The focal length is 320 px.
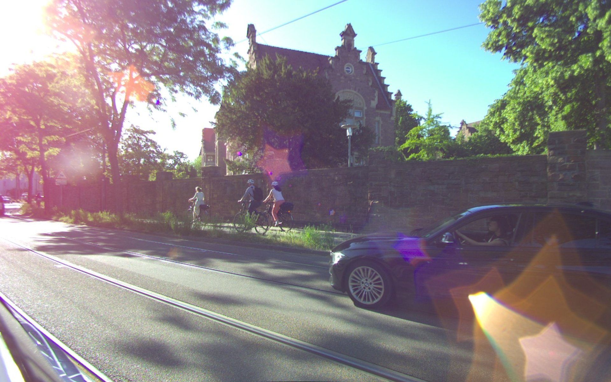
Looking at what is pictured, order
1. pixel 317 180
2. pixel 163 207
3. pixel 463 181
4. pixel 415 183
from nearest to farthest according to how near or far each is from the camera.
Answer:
pixel 463 181
pixel 415 183
pixel 317 180
pixel 163 207

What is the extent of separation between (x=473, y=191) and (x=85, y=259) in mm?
10299

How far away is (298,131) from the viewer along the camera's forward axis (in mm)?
20096

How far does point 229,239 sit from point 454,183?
23.0 feet

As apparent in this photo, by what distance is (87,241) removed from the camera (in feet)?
36.7

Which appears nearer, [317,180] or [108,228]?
[317,180]

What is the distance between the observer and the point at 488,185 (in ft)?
28.1

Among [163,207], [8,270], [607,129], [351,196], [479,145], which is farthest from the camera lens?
[479,145]

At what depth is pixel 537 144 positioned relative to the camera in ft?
51.4

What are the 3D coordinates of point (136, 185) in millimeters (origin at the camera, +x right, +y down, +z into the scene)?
(-11125, -314, 21438)

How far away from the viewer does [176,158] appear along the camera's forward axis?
79784 millimetres

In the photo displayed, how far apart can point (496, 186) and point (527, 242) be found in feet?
17.2

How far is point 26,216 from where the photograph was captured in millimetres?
26392

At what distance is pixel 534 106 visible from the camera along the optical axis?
1419cm

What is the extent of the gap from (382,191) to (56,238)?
40.4ft

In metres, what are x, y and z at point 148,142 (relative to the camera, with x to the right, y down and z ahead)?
(-21.06, -6.36, 43.80)

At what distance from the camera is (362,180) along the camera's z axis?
35.7 ft

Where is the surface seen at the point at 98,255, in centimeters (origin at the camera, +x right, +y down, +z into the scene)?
(-537, 169, 844)

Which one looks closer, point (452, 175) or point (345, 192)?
point (452, 175)

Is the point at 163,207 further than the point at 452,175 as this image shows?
Yes

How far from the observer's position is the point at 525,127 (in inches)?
564

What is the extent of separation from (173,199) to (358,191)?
12.0 metres

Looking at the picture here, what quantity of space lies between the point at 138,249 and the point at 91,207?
68.7 ft
